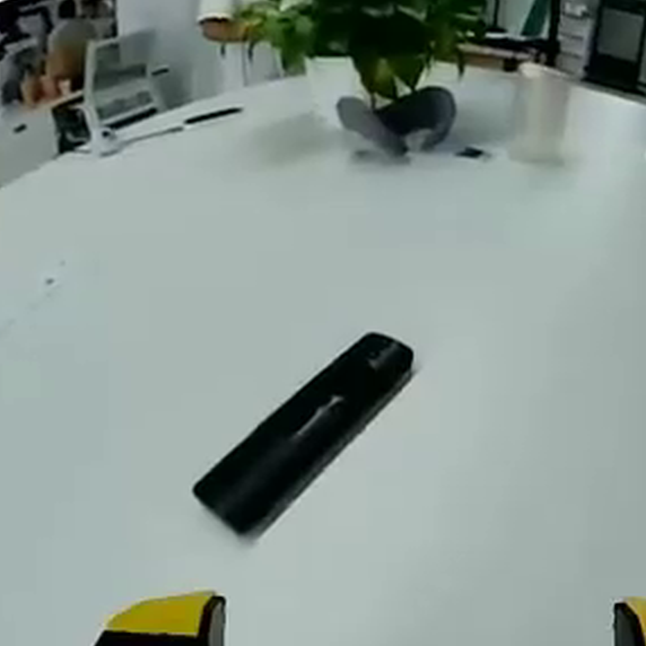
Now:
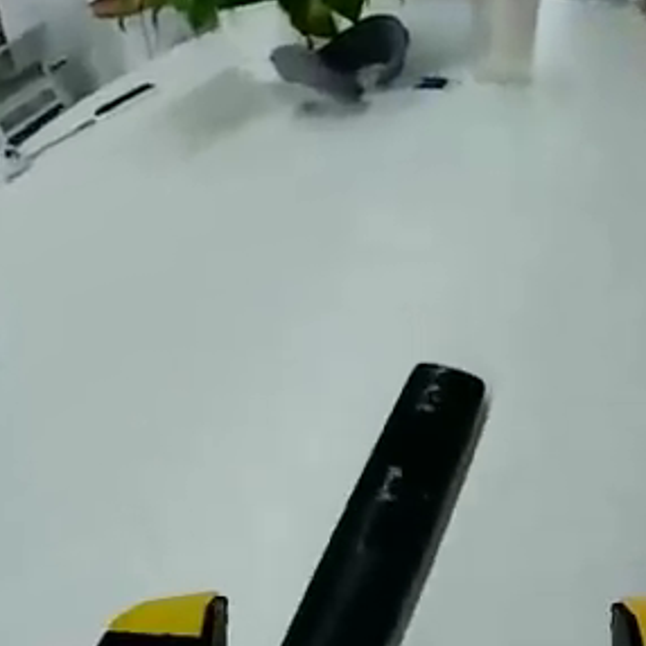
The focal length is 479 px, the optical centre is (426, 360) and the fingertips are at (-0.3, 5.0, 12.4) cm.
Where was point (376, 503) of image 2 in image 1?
[312, 415]
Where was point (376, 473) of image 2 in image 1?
[320, 396]
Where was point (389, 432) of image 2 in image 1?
[337, 369]
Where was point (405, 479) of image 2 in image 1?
[342, 405]
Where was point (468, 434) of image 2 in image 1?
[391, 387]
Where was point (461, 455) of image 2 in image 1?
[379, 399]
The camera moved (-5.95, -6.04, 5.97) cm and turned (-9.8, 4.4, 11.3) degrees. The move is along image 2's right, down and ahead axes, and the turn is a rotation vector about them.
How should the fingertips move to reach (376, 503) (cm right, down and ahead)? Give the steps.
In image 1: (312, 415)
Lens distortion: small
Without the rotation = (312, 415) rotated by (9.8, -4.4, -11.3) degrees = (279, 359)
Disparity in y = 359 - 503 = -144 px
Pixels from centre = 359 - 360 = -1 px
Depth = (focal length * move down - pixels from centre * move ahead) / disparity = (479 * (-6.04) - (-1) * 5.97) / (-144) = (-2893.16 - (-5.97)) / (-144) = -2887.19 / (-144) = 20.0 cm
Right of the camera ~ -2.2 cm
Down from the camera ~ 6.2 cm
From the fingertips = (right, down, depth) - fingertips = (-2.2, 6.2, 20.0) - (-0.3, 5.0, 12.4) = (-1.9, 1.2, 7.6) cm
Between the fingers? no
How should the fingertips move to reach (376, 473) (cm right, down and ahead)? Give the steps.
In image 1: (320, 396)
Lens distortion: small
Without the rotation = (320, 396) rotated by (9.8, -4.4, -11.3) degrees = (282, 338)
Disparity in y = 338 - 473 = -135 px
Pixels from centre = 338 - 360 = -22 px
Depth = (focal length * move down - pixels from centre * move ahead) / disparity = (479 * (-6.04) - (-22) * 5.97) / (-135) = (-2893.16 - (-131.34)) / (-135) = -2761.82 / (-135) = 20.5 cm
Right of the camera = (x - centre x) * depth / focal length = (376 - 426) * 20.5 / 479 = -2.1 cm
Down from the camera = (y - centre y) * depth / focal length = (473 - 360) * 20.5 / 479 = 4.8 cm
From the fingertips = (right, down, depth) - fingertips = (-2.1, 4.8, 20.5) - (-0.3, 5.0, 12.4) = (-1.8, -0.2, 8.1) cm
Between the fingers? no
